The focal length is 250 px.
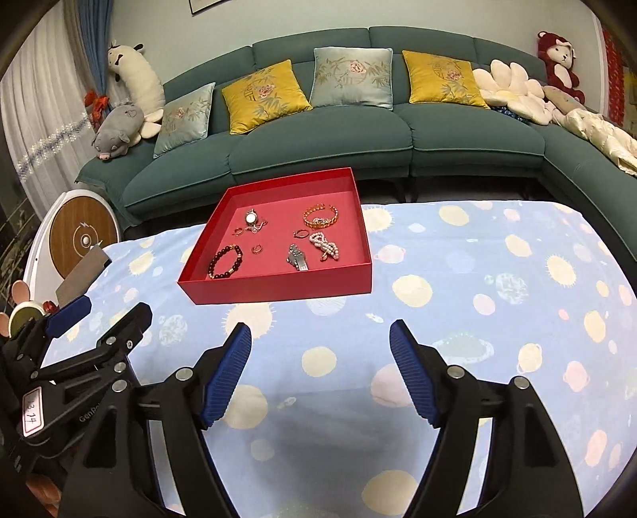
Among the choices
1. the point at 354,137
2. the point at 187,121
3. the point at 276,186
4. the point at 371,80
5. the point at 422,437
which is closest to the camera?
the point at 422,437

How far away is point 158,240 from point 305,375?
17.03 inches

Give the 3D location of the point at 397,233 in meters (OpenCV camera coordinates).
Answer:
(0.115, -0.037, 0.343)

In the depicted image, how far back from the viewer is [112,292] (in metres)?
0.36

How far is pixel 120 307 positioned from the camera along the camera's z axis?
0.33 metres

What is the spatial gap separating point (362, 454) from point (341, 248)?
0.26m

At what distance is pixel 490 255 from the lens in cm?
28.0

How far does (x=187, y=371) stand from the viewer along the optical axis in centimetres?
7.1

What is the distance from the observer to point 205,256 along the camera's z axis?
1.139 feet

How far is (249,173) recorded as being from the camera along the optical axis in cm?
87.7

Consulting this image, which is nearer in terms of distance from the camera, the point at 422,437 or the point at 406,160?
the point at 422,437

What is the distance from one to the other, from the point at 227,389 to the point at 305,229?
0.32 metres

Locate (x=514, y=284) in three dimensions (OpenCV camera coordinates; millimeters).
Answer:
(251, 34, 238)

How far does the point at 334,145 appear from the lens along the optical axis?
80.5 cm

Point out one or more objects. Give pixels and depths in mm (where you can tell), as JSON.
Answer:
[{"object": "shallow red tray", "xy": [278, 289], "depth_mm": 275}, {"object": "dark bead bracelet", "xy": [224, 262]}, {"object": "pearl bracelet", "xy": [324, 245]}, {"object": "gold watch", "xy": [251, 218], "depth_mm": 414}, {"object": "gold bangle", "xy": [320, 216]}, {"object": "silver watch", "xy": [297, 259], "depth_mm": 313}]

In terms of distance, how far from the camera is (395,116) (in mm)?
830

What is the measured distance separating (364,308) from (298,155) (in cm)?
71.6

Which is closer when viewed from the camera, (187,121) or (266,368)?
(266,368)
